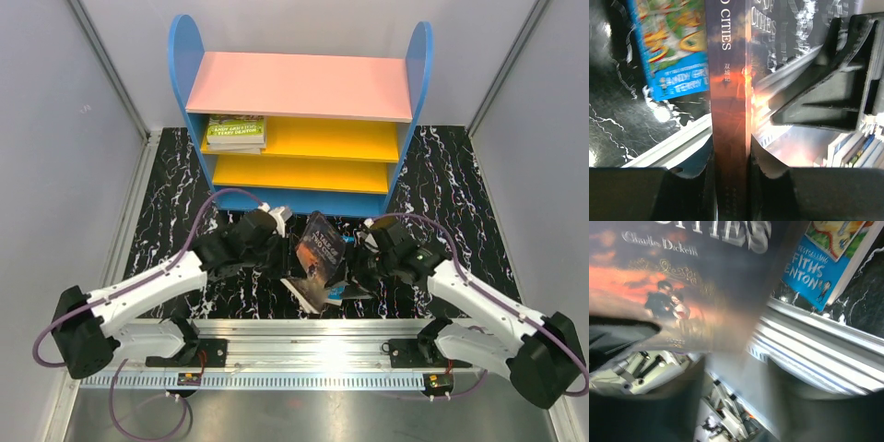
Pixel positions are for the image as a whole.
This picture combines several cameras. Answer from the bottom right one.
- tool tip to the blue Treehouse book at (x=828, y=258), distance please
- 105 mm
